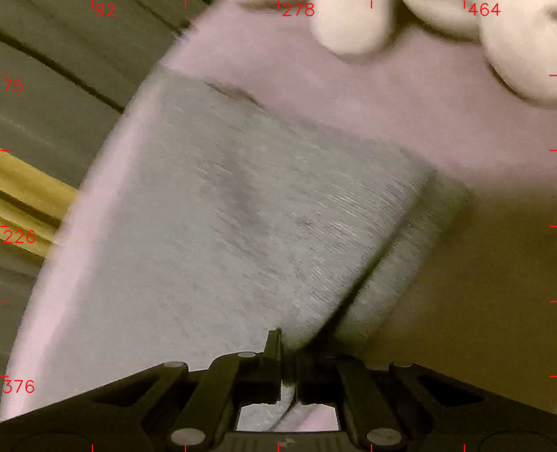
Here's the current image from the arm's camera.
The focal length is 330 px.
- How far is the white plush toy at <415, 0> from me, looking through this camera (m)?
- 0.171 meters.
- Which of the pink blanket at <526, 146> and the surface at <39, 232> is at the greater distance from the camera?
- The surface at <39, 232>.
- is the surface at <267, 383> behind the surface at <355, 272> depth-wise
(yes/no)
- No.
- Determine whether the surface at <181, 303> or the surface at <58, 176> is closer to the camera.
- The surface at <181, 303>.
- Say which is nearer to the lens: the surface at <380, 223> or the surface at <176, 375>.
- The surface at <176, 375>.
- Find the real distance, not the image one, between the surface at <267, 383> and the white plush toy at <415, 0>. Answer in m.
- 0.232 meters.
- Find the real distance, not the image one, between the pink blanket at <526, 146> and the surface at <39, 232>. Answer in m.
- 1.375 meters.
